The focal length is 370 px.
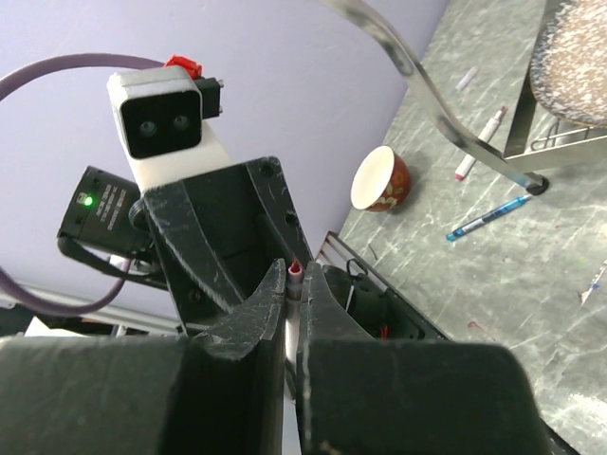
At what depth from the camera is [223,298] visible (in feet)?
0.566

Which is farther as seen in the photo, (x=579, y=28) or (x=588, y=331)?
(x=579, y=28)

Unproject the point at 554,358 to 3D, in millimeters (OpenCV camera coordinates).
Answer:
(228, 124, 344)

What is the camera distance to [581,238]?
0.359m

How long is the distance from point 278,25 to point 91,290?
0.628 m

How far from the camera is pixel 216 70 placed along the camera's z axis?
685 mm

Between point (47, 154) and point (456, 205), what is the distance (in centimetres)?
68.6

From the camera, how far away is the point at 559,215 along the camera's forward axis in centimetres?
38.7

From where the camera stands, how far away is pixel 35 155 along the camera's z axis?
2.106 ft

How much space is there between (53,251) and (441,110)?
0.713 meters

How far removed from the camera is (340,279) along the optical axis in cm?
52.4

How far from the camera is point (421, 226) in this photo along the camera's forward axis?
0.580 meters

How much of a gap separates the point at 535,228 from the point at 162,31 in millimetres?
655

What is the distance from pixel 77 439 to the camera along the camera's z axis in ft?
0.097

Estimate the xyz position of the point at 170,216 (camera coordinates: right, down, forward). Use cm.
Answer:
(-7.0, -0.5, 18.5)

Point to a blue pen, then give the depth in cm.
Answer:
[488, 219], 46.2 cm

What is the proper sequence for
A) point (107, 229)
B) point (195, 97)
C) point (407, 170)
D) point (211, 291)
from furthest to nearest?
point (407, 170), point (107, 229), point (195, 97), point (211, 291)

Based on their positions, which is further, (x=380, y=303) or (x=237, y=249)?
(x=380, y=303)
